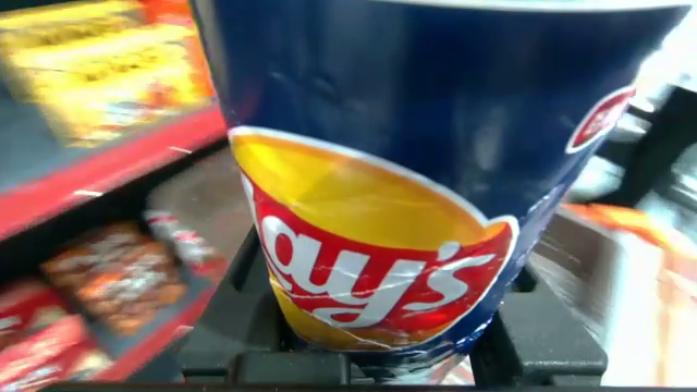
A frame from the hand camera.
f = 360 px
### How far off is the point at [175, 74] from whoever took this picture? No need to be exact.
47 cm.

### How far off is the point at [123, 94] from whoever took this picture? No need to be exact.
43 cm.

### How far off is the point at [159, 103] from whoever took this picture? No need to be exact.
47 cm.

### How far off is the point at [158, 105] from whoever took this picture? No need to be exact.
47 cm.

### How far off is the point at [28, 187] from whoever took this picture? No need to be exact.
37 cm.

